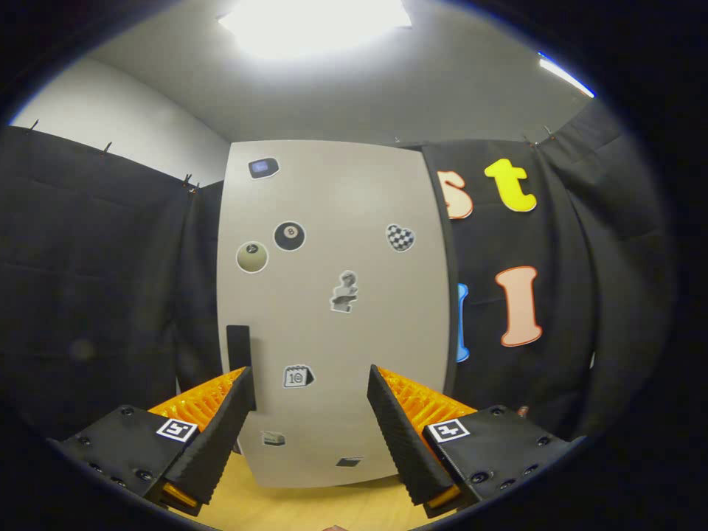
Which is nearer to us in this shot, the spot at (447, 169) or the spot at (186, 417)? spot at (186, 417)
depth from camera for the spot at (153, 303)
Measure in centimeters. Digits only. 74.4
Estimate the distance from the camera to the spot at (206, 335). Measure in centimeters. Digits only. 80.9
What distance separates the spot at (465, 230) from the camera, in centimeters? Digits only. 79.6
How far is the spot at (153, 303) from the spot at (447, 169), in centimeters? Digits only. 137.6
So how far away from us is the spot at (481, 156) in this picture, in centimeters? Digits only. 80.2
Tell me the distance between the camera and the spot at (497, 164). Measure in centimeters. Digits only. 75.9
